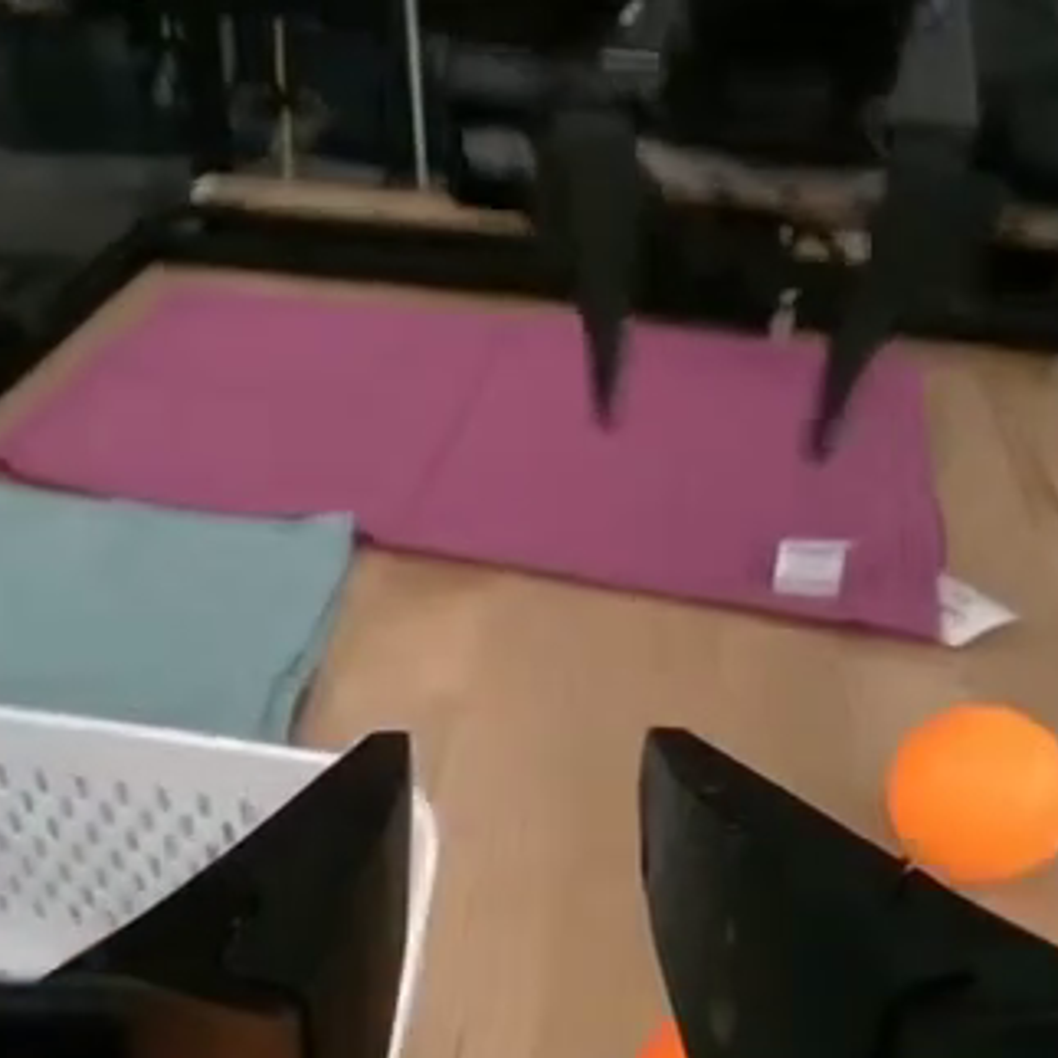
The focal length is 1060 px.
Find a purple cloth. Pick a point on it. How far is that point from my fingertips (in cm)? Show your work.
Where the fingertips would meet: at (534, 785), depth ≈ 11.0 cm
Purple cloth: at (384, 411), depth ≈ 55.7 cm
Ahead = object depth − fingertip depth = 55.7 − 11.0 = 44.7 cm
Right of the fingertips ≈ -3.7 cm
Down from the fingertips ≈ -11.8 cm
Straight-line distance = √(ahead² + right² + down²) = √(44.7² + (-3.7)² + (-11.8)²) = 46.4 cm
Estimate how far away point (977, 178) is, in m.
0.264
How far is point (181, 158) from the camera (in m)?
3.400
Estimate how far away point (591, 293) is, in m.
0.287
